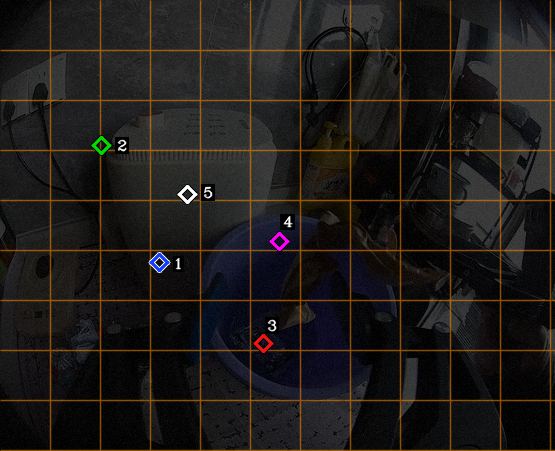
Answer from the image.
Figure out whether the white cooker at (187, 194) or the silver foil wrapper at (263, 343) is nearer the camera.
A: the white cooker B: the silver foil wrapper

A

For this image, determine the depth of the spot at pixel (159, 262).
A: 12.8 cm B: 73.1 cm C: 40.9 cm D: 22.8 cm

D

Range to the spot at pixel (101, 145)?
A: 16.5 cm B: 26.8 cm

B

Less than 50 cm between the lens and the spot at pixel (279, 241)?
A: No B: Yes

B

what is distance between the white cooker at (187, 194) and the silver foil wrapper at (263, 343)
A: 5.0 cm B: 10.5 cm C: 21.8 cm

C

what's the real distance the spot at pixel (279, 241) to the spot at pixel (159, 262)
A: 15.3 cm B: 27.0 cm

A

